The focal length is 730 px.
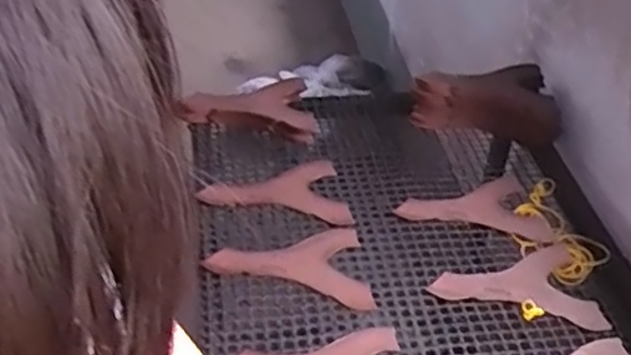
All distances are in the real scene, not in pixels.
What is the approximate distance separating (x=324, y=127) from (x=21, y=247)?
1.183 meters

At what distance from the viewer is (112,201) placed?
0.181 meters

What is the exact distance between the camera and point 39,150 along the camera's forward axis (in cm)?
16.3

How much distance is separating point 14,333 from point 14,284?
0.47 inches

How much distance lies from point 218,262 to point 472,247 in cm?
36.9

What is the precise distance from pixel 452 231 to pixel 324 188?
0.211 metres

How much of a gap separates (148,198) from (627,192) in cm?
102.1

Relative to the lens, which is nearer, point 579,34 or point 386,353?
point 386,353

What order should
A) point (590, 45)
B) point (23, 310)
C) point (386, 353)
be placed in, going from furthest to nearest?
point (590, 45), point (386, 353), point (23, 310)

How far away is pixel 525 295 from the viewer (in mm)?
990

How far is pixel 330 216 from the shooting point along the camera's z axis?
1099 mm

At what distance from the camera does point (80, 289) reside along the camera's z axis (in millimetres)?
172

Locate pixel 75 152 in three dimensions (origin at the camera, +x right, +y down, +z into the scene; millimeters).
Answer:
(-54, -5, 167)

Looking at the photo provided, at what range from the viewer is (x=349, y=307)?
95.2 cm

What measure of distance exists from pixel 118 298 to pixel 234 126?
3.656 feet

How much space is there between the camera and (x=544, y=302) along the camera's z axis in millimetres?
976

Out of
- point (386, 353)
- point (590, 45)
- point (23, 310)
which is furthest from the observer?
point (590, 45)

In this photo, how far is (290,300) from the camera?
958mm

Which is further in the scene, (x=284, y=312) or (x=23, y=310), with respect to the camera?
(x=284, y=312)

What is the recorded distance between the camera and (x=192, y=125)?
1.294 metres

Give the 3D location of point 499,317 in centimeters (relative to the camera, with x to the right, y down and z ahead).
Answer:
(24.5, 18.6, 94.9)

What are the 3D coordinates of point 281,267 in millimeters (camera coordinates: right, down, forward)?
(-46, 126, 1005)
